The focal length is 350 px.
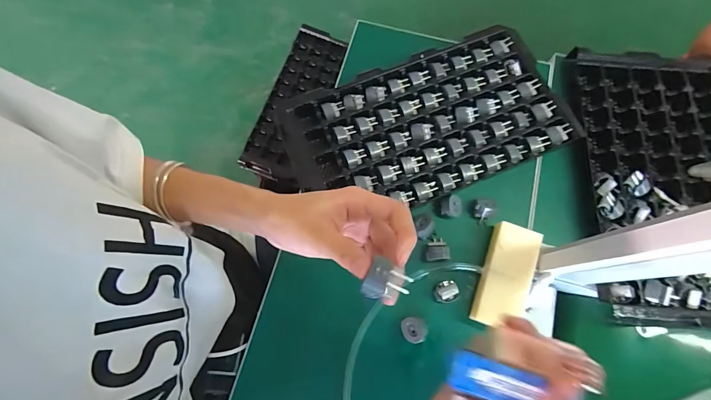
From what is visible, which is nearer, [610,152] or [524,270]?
[524,270]

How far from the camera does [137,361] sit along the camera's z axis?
0.244 m

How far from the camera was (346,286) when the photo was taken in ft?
1.416

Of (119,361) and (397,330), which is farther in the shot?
(397,330)

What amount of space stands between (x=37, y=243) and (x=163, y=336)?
112mm

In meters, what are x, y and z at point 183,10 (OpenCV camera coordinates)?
(-0.748, -0.824, 1.541)

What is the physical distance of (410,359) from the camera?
0.411 m

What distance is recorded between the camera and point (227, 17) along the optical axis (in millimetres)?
1561

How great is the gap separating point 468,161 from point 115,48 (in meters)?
1.758

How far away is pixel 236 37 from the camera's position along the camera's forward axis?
1.548m

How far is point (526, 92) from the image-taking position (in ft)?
1.592

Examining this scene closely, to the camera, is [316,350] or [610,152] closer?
[316,350]

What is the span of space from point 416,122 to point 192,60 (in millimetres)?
1374

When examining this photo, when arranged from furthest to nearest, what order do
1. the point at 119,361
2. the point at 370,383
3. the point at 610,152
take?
the point at 610,152, the point at 370,383, the point at 119,361

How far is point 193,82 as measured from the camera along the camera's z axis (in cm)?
147.7

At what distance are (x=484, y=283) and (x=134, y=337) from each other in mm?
345

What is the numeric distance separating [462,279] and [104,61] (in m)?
1.859

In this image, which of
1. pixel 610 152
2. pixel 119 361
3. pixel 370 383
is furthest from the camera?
pixel 610 152

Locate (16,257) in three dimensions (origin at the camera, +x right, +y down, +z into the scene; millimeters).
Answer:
(-180, 30, 188)

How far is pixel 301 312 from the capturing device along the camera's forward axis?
0.429 metres

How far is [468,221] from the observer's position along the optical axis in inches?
17.90

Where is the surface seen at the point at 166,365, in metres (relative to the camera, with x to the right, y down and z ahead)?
(-0.143, 0.126, 0.269)

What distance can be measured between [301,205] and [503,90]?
357 millimetres
